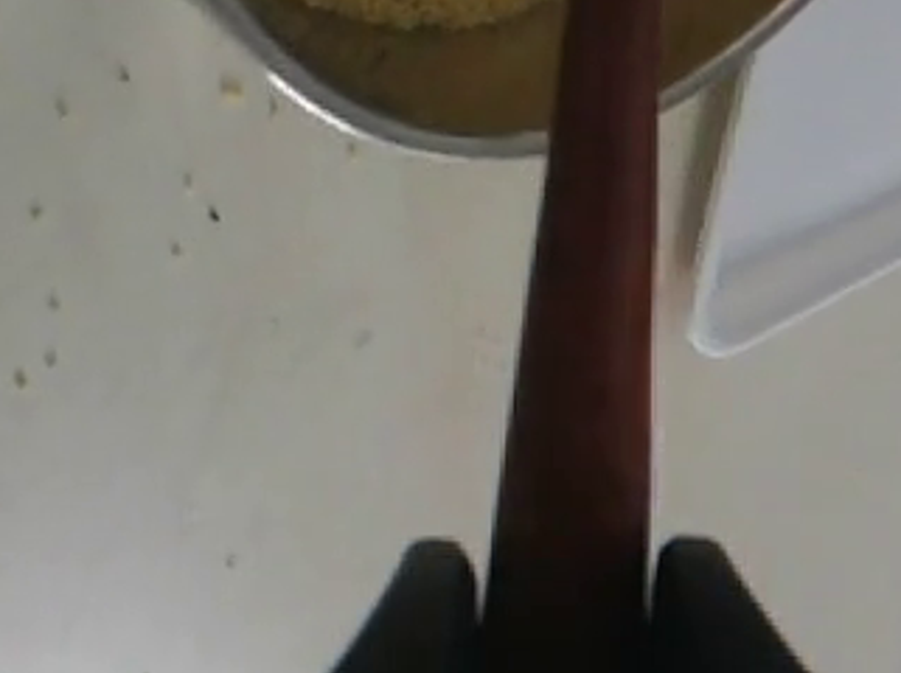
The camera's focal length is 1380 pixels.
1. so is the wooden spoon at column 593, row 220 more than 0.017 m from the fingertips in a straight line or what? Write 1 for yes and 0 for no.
1
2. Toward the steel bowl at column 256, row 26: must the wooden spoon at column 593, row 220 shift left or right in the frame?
left
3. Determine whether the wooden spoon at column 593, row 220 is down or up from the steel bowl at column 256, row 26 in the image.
down
